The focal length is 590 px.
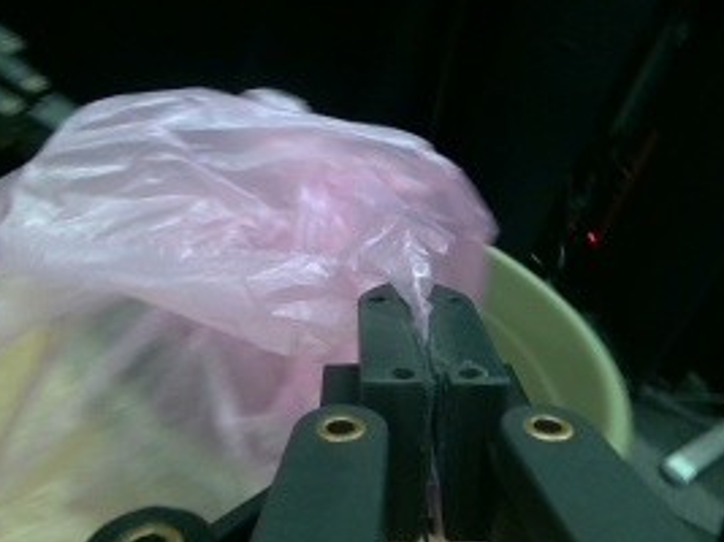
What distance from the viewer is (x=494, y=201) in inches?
61.49

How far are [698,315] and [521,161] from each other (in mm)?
618

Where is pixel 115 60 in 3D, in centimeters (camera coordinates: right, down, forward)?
(-51.9, -44.2, 125.1)

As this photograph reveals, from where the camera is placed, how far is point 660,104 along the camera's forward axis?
5.769 ft

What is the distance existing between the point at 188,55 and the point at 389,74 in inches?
18.65

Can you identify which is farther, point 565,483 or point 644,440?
point 644,440

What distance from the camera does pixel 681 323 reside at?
1539 millimetres

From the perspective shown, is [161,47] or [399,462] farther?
[161,47]

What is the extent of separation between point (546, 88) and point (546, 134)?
10.9cm

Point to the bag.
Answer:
[223,220]

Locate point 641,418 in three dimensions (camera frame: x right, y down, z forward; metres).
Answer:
(0.818, 0.434, 1.707)

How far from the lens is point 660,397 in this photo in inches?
70.93

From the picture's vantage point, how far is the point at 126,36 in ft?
4.053

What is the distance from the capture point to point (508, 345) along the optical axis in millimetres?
298

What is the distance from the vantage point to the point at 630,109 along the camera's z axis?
1765mm

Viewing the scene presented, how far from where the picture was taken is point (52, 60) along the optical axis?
120.1 centimetres

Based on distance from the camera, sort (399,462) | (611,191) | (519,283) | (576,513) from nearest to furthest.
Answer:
(576,513)
(399,462)
(519,283)
(611,191)

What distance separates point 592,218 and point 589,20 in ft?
2.503
